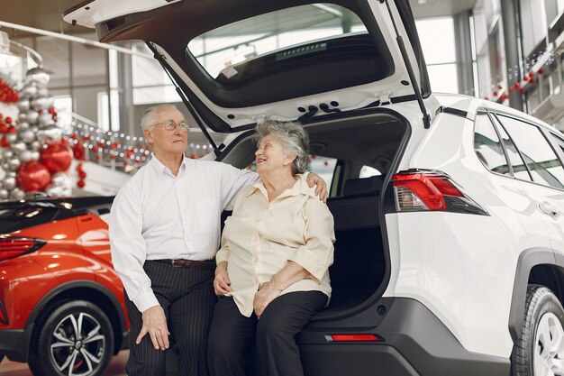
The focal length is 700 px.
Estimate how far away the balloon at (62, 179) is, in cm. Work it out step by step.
Edges: (52, 180), (71, 180)
Physical span ~ 28.5 cm
Apparent span = 71 - 52 = 19 px
Distance = focal length * physical span / apparent span = 700 * 28.5 / 19 = 1050.0 cm
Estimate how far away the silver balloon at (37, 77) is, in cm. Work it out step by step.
Edges: (25, 76), (49, 76)
Physical span ~ 35.3 cm
Apparent span = 49 - 25 = 24 px
Distance = focal length * physical span / apparent span = 700 * 35.3 / 24 = 1029.6 cm
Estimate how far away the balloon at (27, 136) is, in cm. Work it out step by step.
Edges: (18, 136), (35, 136)
Physical span ~ 24.3 cm
Apparent span = 35 - 18 = 17 px
Distance = focal length * physical span / apparent span = 700 * 24.3 / 17 = 1000.6 cm
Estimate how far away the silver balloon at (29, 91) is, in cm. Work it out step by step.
Edges: (20, 91), (37, 91)
Physical span ~ 23.9 cm
Apparent span = 37 - 20 = 17 px
Distance = focal length * physical span / apparent span = 700 * 23.9 / 17 = 984.1 cm
